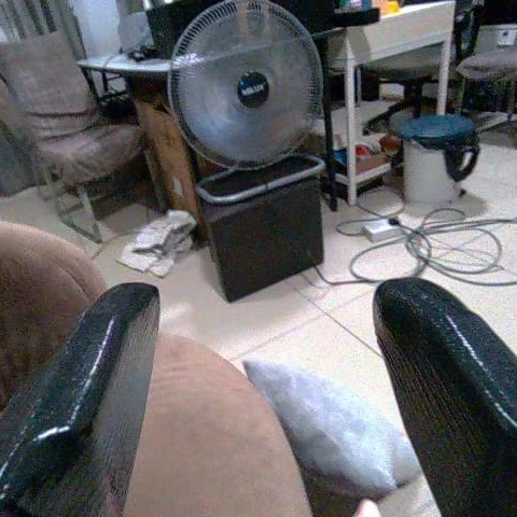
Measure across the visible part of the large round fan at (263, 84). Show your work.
True span ≈ 45.3 cm
Opposite edges: (168, 84), (321, 84)
Span in pixels = 321 − 168 = 153 px
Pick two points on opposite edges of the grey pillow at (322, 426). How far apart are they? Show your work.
True span ≈ 27.7 cm
Opposite edges: (244, 362), (396, 487)
Span in pixels = √((396 − 244)² + (487 − 362)²) = 197 px
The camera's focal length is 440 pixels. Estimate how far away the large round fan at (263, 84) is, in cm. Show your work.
Depth = focal length × true span / span in pixels = 440 × 45.3 / 153 = 130.3 cm
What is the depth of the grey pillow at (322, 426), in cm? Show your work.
Depth = focal length × true span / span in pixels = 440 × 27.7 / 197 = 61.9 cm
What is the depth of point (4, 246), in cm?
66.6
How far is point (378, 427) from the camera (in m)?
0.676
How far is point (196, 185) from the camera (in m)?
1.436
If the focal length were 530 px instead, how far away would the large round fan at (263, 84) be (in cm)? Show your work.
Depth = focal length × true span / span in pixels = 530 × 45.3 / 153 = 156.9 cm
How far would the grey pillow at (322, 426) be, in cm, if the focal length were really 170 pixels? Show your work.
Depth = focal length × true span / span in pixels = 170 × 27.7 / 197 = 23.9 cm
